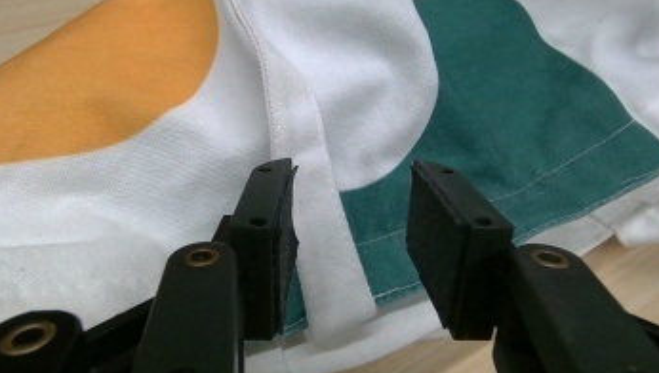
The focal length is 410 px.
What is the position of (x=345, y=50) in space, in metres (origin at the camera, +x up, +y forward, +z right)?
(0.055, 0.169, 0.007)

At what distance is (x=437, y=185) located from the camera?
95 millimetres

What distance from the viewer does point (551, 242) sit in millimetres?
166

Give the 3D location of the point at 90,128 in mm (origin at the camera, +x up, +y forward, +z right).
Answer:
(20, 144, -84)

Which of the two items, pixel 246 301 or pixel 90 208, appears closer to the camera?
pixel 246 301

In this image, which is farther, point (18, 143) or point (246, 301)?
point (18, 143)

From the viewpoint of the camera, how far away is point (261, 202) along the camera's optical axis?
0.087 meters

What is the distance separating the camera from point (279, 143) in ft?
0.445

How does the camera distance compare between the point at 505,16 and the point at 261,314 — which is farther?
the point at 505,16

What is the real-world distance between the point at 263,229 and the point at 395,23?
0.123m

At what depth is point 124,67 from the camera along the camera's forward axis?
156 millimetres

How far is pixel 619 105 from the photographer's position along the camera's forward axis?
0.623ft

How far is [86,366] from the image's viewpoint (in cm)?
6.1

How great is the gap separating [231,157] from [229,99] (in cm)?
2.7

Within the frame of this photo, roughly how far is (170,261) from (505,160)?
0.514ft

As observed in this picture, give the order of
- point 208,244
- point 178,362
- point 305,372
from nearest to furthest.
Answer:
1. point 178,362
2. point 208,244
3. point 305,372

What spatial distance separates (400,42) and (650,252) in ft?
0.543

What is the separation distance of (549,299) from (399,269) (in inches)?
3.55

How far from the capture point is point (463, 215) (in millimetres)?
82

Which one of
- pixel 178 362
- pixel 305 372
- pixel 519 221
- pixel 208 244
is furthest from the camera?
pixel 519 221

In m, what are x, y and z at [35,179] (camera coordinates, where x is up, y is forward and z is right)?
(0.002, 0.124, -0.090)

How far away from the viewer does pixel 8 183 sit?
12.1 centimetres
